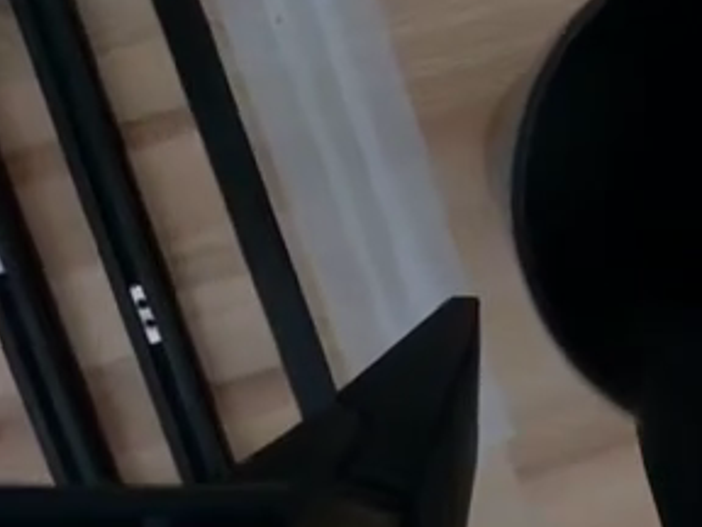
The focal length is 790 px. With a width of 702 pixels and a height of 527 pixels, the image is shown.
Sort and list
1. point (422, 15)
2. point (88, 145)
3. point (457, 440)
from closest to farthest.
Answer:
point (457, 440) < point (422, 15) < point (88, 145)

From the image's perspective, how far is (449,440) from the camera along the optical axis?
0.077 meters

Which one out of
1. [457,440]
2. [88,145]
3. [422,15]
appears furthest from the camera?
[88,145]

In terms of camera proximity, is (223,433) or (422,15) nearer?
(422,15)

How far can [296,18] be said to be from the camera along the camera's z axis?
0.230 meters

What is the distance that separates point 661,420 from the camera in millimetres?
88

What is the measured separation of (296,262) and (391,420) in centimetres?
17.3

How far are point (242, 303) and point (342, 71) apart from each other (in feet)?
0.632

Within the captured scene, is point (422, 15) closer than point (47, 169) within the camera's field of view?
Yes

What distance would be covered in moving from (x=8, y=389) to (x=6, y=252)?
6.9 cm

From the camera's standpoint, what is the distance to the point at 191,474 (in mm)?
409

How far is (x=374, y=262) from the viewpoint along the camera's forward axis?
0.792 feet

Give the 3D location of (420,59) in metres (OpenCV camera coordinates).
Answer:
(0.021, -0.060, 0.229)

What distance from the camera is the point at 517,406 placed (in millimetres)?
398

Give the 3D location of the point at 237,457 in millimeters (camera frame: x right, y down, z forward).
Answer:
(-54, 96, 418)

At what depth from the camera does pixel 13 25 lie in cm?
38.3

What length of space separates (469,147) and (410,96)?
23 mm

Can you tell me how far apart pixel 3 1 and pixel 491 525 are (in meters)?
0.343

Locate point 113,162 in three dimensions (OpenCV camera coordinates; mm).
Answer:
(-108, -48, 388)

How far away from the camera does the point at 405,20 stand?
22.8 cm

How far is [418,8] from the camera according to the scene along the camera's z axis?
227 mm

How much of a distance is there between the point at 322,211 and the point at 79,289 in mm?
204

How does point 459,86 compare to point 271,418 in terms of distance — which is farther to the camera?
point 271,418
